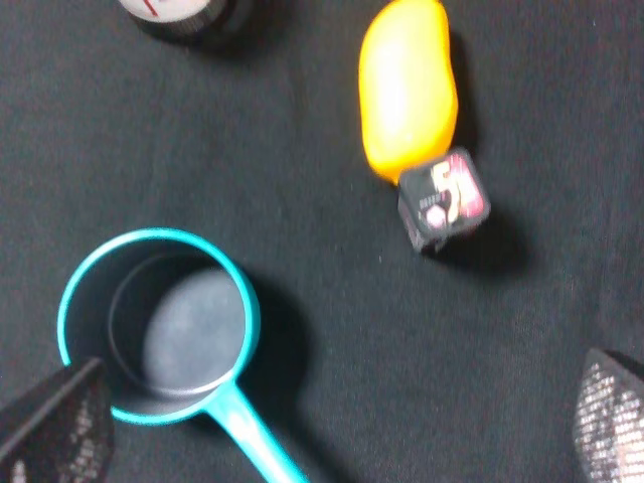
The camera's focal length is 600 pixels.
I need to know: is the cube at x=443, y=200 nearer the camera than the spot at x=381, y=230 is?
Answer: yes
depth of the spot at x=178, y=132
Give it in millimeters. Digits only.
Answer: 440
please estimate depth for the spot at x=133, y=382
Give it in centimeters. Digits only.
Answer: 40.5
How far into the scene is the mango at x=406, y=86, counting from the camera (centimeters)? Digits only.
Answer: 37.6
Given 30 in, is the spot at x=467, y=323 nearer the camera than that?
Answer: yes
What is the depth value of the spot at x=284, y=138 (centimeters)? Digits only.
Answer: 43.2
